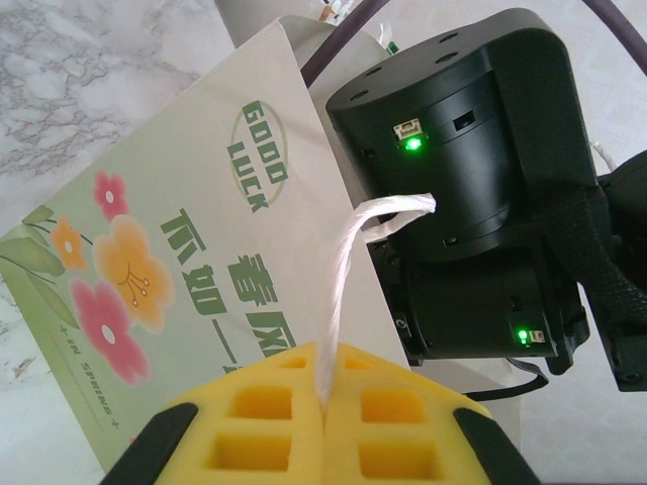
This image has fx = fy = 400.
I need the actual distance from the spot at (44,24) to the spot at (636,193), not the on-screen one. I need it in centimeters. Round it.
44 centimeters
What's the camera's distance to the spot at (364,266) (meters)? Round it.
0.12 meters
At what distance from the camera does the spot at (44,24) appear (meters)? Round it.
0.34 meters
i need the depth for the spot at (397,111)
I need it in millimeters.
106 millimeters
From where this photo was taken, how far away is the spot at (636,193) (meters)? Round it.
0.13 meters
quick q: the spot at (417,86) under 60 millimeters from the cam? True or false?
false
